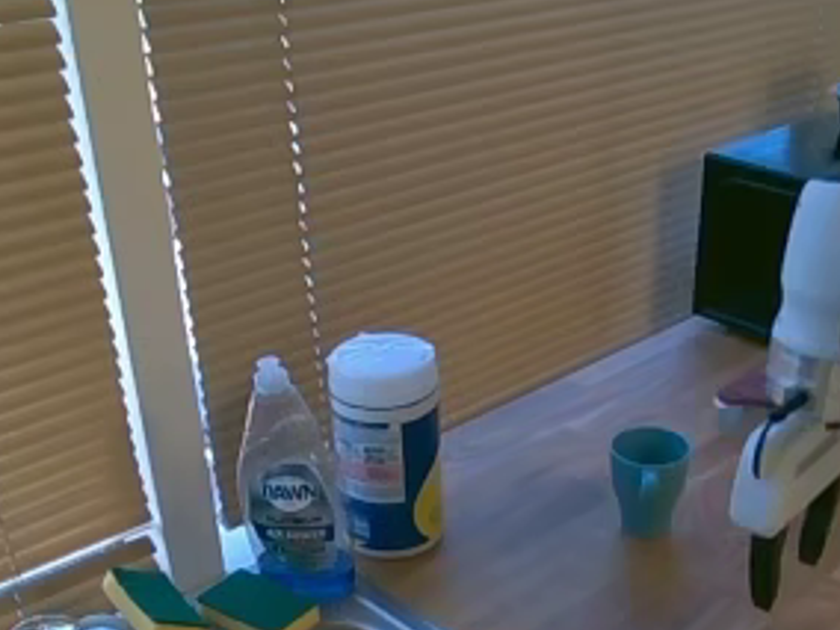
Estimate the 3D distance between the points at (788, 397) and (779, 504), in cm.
7.8
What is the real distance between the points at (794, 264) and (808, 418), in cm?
11.4
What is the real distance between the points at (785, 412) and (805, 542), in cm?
20.3
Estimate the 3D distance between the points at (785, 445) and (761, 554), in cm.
12.1
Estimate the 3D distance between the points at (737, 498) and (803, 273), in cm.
16.7
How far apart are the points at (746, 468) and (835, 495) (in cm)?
16.4
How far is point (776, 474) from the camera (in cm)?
84.9
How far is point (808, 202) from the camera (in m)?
0.82
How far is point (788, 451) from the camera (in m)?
0.85
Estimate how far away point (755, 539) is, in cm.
92.9
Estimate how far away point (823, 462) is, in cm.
91.5
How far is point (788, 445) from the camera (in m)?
0.85
